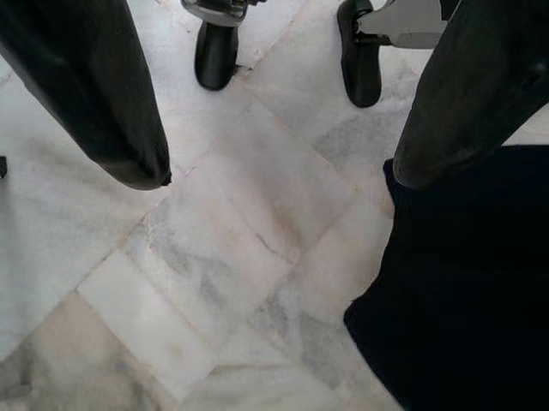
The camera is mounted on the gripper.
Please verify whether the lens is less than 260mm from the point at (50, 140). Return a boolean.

False

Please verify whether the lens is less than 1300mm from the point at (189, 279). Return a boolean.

True

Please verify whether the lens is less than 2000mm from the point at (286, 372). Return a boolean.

True

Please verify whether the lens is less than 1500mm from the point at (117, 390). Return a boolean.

True

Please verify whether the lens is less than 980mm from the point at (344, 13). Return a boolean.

True

